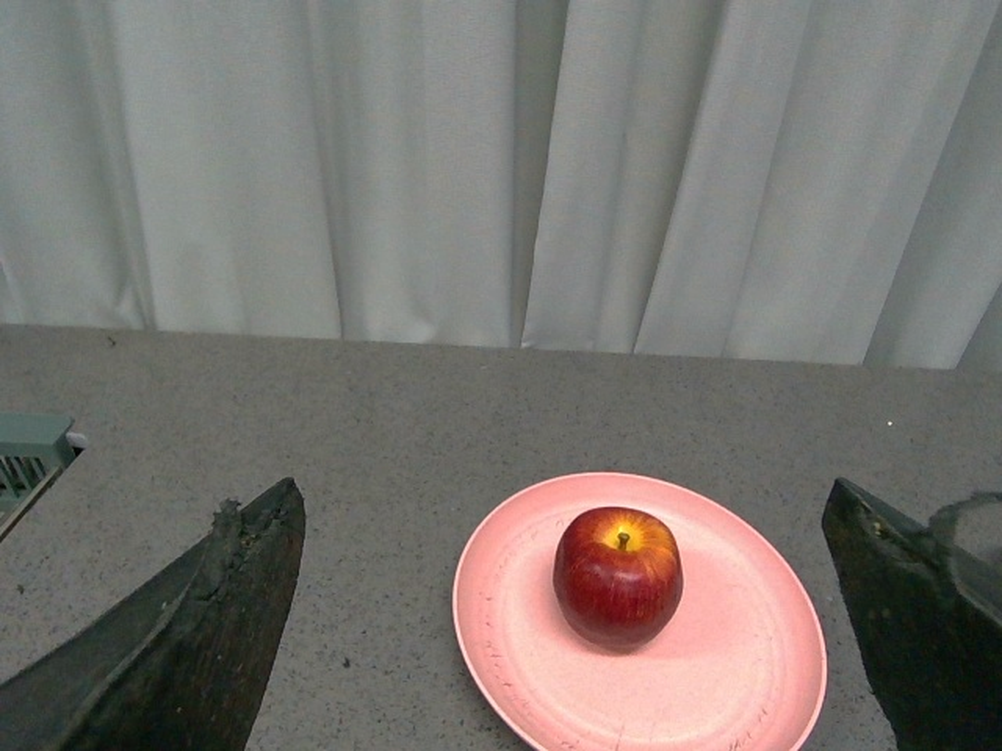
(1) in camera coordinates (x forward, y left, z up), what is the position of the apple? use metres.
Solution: (0.348, -0.066, -0.106)
